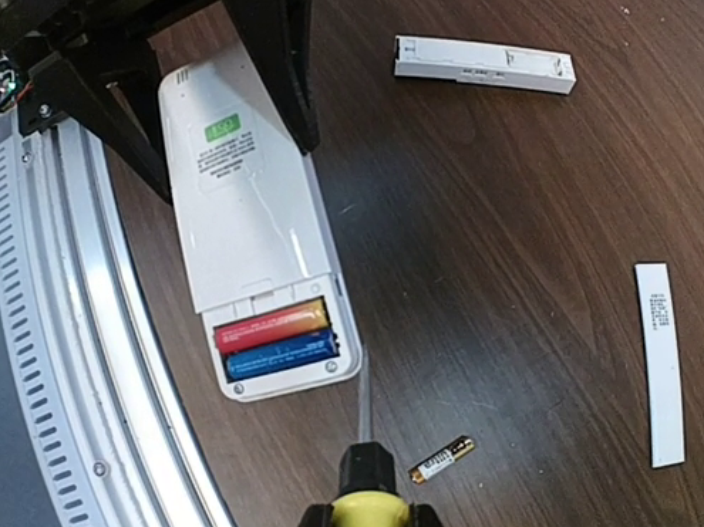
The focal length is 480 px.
Query: Tell me the distance from the viewpoint to the spot at pixel (142, 306). (in centimetres)
Result: 32.1 cm.
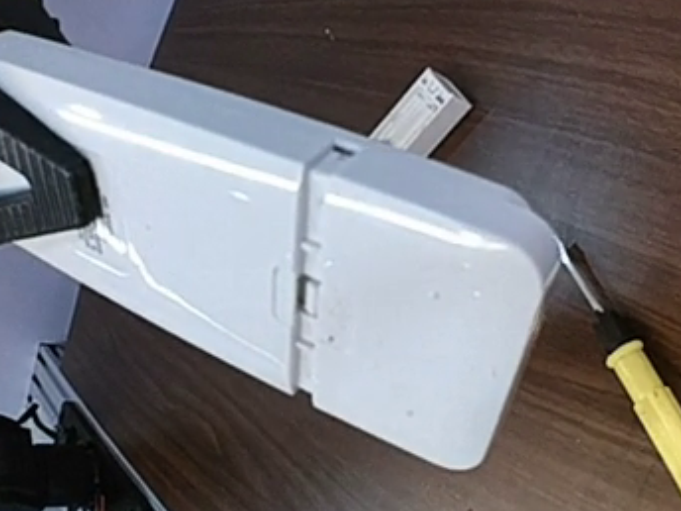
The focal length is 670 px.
Query: Tell me the distance from the viewpoint to the spot at pixel (145, 36). (in centimetres)
Result: 69.8 cm.
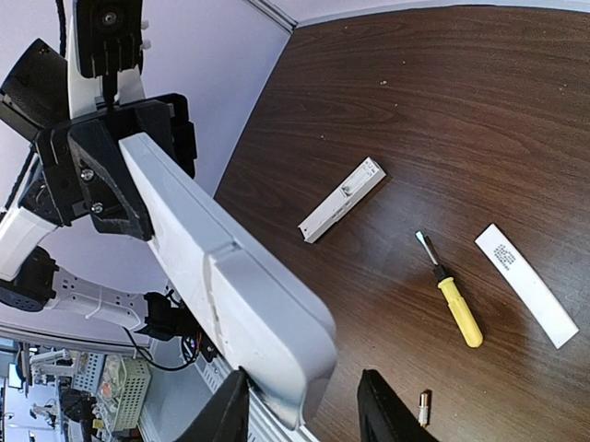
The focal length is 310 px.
Query: Tell me the distance from the viewpoint to the spot at pixel (206, 336). (in centimetres)
Result: 58.9 cm.
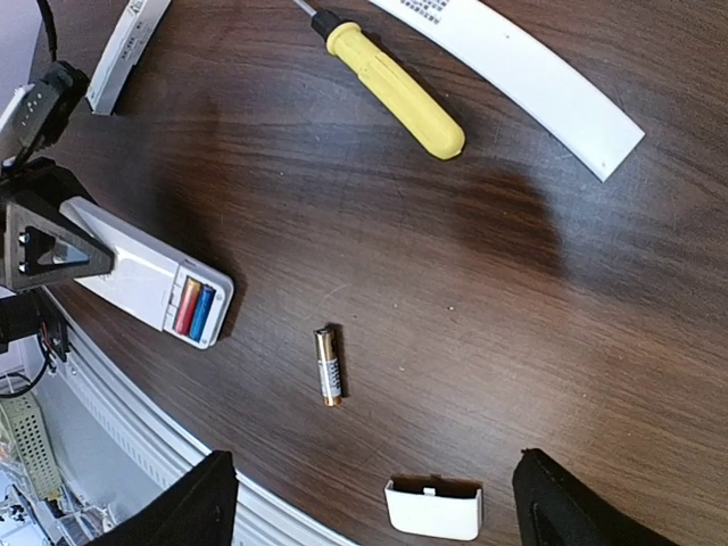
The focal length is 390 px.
Query: Tell me the distance from the viewpoint to the spot at pixel (272, 232). (in centimetres)
Result: 21.1 cm.
